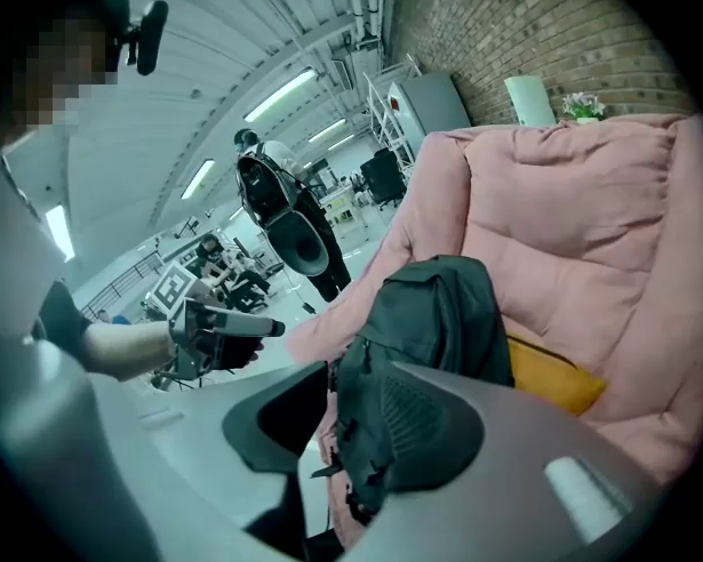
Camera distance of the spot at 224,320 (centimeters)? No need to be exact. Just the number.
19

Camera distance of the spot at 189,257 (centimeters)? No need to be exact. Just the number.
309

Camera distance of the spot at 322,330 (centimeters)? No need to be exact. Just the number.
40

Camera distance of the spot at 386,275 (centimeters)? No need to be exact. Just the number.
40

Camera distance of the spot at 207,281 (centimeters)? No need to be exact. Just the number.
181

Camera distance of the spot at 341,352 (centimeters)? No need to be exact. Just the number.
38

